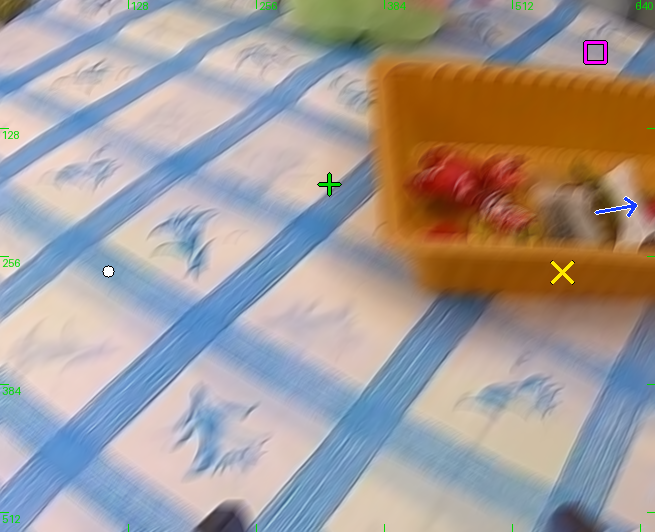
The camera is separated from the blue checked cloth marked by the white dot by 0.453 meters.
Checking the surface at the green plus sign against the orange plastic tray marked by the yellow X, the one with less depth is the orange plastic tray marked by the yellow X.
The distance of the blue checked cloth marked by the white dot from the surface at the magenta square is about 0.567 meters.
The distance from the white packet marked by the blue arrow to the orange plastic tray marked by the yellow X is 0.111 meters.
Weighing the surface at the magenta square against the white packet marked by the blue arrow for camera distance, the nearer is the white packet marked by the blue arrow.
